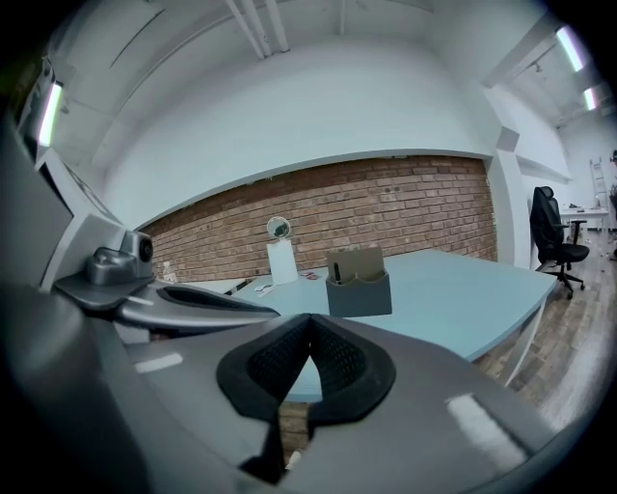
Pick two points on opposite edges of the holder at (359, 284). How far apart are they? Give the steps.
Real size ≈ 15.6 cm
Opposite edges: (325, 285), (389, 280)
Size in pixels = √((389 - 325)² + (285 - 280)²) = 64 px
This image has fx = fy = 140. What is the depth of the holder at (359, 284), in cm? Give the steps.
Distance from the camera = focal length × real size / size in pixels = 140 × 15.6 / 64 = 34.1 cm
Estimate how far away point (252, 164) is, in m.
0.809
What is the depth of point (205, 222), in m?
1.019
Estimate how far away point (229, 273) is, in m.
1.021
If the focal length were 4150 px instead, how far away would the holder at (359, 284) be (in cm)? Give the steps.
Distance from the camera = focal length × real size / size in pixels = 4150 × 15.6 / 64 = 1011.6 cm
